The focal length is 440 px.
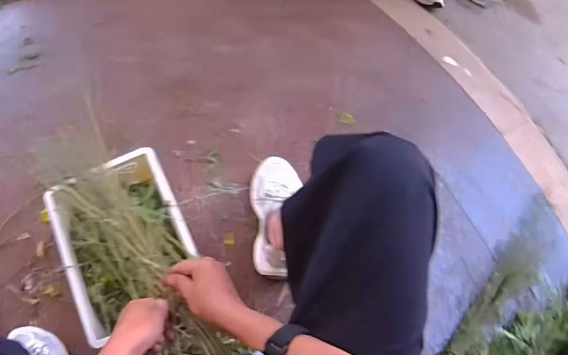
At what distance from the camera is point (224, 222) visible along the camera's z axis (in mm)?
947

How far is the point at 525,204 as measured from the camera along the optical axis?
106.6cm

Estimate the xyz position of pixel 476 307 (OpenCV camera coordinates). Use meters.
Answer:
(0.459, 0.260, 0.917)

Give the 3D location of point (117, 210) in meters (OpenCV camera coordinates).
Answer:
(-0.268, 0.051, 0.677)

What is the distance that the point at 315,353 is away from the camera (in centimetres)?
42.8

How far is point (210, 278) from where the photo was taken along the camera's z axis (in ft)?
1.73

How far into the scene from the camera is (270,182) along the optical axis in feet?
3.06

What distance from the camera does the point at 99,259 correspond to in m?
0.73

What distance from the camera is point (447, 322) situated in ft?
3.00

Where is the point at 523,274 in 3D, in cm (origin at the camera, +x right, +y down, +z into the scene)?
(61.5, 19.2, 97.1)

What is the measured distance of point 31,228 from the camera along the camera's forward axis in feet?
2.90

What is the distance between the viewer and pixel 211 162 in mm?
1003
